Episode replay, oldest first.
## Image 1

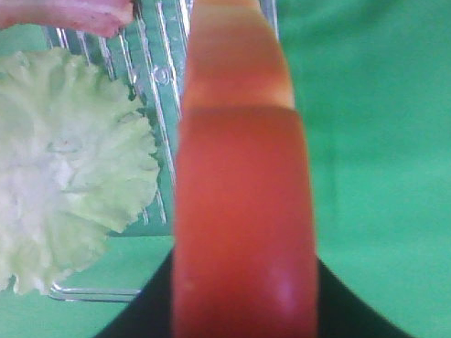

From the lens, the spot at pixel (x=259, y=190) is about 61 mm away.
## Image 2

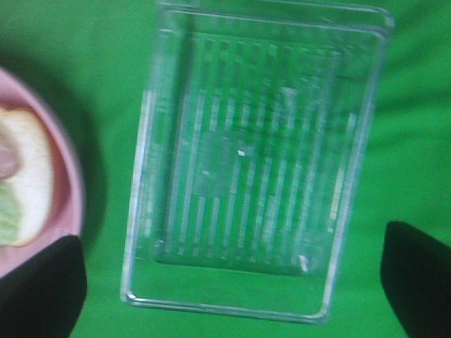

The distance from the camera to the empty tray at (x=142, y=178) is 287 mm.
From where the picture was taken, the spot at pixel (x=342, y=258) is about 299 mm away.
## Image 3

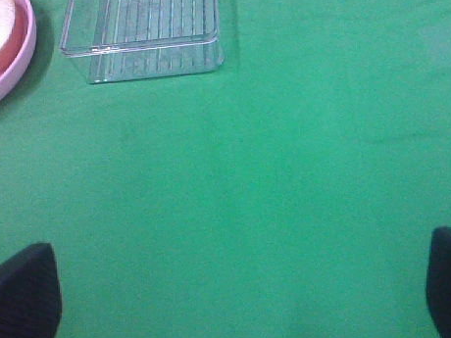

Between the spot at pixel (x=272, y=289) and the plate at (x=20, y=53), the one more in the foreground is the spot at pixel (x=272, y=289).
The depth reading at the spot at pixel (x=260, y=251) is 344 mm.
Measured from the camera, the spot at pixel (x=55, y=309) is 120 mm away.
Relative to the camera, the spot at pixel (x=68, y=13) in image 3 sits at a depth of 416 mm.
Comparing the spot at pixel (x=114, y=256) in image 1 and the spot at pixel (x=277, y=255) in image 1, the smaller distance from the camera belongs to the spot at pixel (x=277, y=255) in image 1.
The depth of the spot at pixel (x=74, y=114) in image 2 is 280 mm.
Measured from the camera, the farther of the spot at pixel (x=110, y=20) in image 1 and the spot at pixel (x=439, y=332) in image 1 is the spot at pixel (x=439, y=332) in image 1.
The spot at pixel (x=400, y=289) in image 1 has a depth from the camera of 254 mm.
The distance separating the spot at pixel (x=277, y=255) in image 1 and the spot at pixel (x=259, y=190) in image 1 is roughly 9 mm.
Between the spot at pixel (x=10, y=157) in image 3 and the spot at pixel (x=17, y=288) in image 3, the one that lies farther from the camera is the spot at pixel (x=10, y=157) in image 3.
